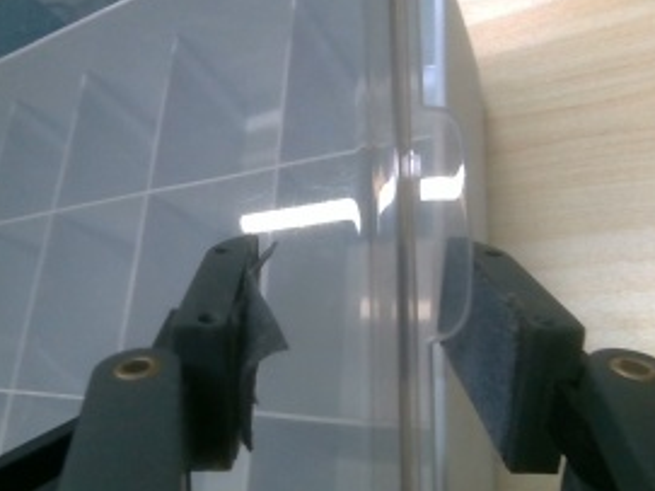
- Depth estimate for the spot at pixel (624, 90), please.
- Roughly 0.19 m.
- i need the depth for the spot at pixel (644, 114)
- 0.18 m or so.
- Can you tell how far the spot at pixel (547, 192) is from the camera?
- 0.19 m or so.
- Please report the distance between the lens and the spot at pixel (593, 289).
- Somewhere near 0.18 m.
- Give the depth of the spot at pixel (600, 281) relative to the camera.
- Maybe 0.18 m.
- From the spot at pixel (600, 281), how far is the spot at pixel (644, 114)?
- They're about 0.06 m apart.
- Find the distance between the spot at pixel (615, 289) and the camera.
- The depth is 0.18 m.
